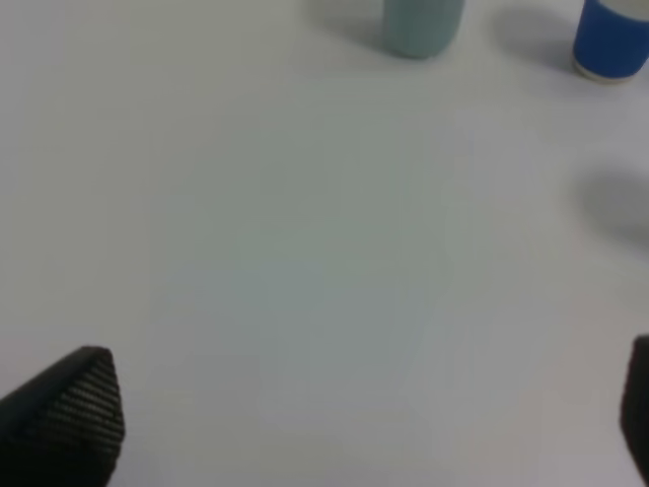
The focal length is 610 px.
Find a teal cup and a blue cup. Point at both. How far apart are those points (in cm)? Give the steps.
Teal cup: at (418, 23), depth ≈ 44.0 cm
Blue cup: at (613, 38), depth ≈ 41.2 cm
Difference in the image plane ≈ 12.6 cm
Depth difference = 44.0 − 41.2 = 2.8 cm
Distance = √(difference in the image plane² + depth difference²) = √(12.6² + 2.8²) = 12.9 cm
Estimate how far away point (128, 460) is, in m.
0.279
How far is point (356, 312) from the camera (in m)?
0.330
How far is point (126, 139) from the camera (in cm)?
41.7
